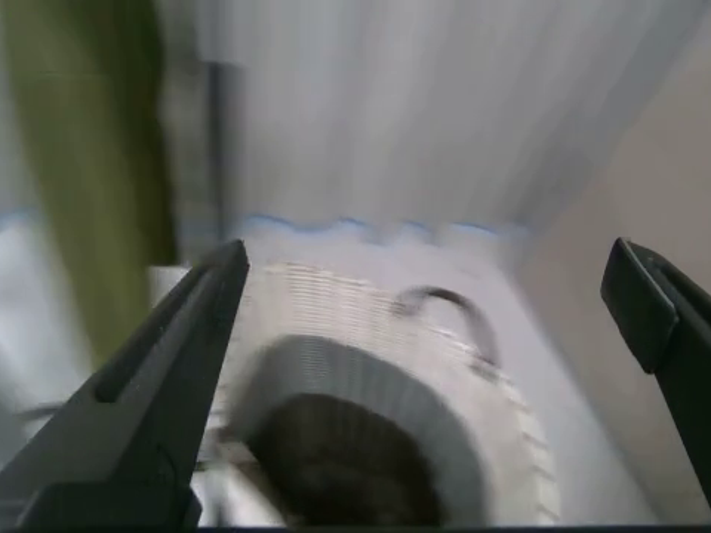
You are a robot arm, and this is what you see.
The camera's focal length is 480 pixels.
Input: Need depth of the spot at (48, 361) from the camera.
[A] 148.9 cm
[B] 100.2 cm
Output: [B]
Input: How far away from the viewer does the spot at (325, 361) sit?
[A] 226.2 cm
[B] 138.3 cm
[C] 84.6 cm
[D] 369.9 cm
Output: [C]
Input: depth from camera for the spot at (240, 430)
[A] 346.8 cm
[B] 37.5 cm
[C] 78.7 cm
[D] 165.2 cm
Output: [C]
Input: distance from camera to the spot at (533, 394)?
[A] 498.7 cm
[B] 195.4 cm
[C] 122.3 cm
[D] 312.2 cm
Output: [C]
